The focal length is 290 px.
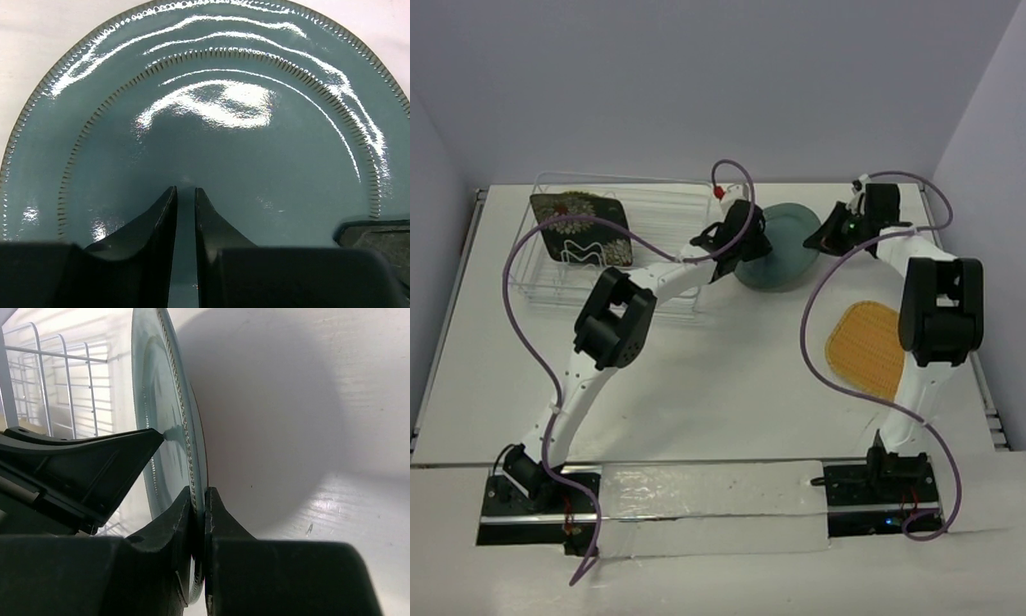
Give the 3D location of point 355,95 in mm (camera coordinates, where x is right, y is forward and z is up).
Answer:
(73, 142, 28)

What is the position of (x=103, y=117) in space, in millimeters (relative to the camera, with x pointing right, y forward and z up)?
(-47, 132, 17)

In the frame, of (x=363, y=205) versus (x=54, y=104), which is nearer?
(x=54, y=104)

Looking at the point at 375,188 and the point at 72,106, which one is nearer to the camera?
the point at 72,106

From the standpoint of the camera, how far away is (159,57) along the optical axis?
0.130m

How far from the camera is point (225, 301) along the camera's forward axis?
3.2 centimetres

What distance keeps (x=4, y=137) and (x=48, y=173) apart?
0.083 feet

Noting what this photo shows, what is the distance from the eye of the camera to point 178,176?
0.141m

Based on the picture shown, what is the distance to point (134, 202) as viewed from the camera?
5.45 inches

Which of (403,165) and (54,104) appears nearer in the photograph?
(54,104)

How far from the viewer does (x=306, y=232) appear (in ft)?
0.499

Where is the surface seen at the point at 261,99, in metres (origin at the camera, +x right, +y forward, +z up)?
(0.028, 0.143, 0.027)

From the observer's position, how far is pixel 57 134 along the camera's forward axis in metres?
0.126

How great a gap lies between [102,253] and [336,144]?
12.4 cm

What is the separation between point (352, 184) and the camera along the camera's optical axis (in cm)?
14.9

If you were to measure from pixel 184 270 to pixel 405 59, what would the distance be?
197 mm

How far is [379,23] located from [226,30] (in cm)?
11.9

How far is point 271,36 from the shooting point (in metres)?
0.136

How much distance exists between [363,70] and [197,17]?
0.083m

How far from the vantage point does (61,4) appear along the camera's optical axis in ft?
0.458

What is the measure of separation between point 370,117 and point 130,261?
135mm
